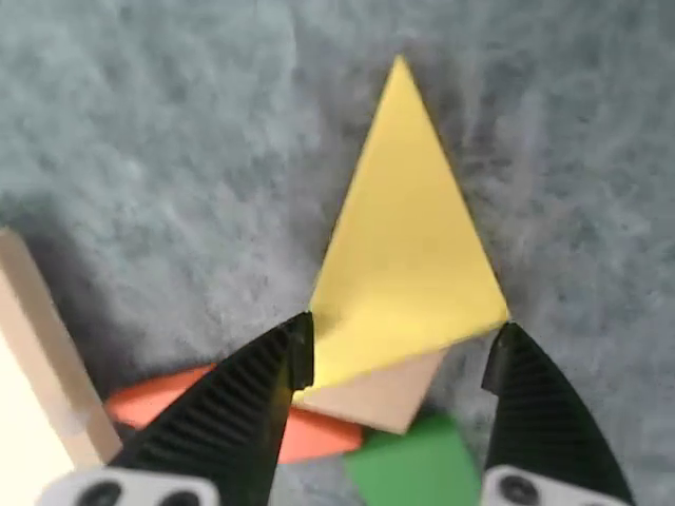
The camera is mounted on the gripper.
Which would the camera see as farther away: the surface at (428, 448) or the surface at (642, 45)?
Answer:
the surface at (428, 448)
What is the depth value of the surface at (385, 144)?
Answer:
0.102 meters
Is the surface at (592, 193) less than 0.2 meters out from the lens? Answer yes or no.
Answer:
yes
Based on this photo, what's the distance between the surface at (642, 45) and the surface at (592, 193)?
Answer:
0.032 meters
